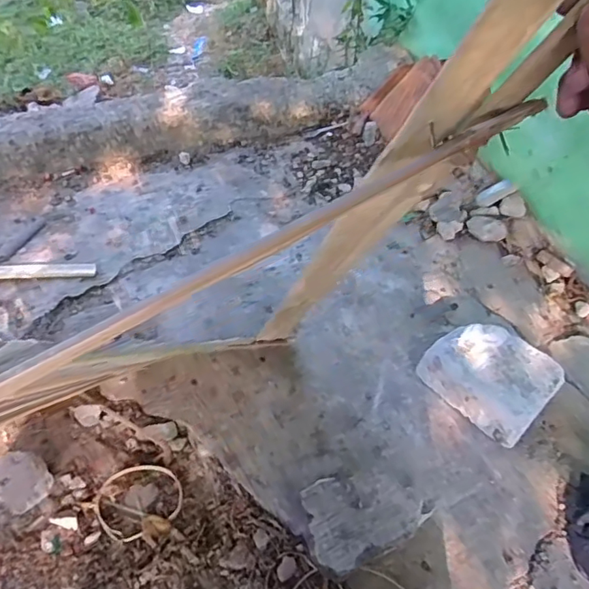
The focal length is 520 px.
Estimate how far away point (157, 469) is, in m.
0.86
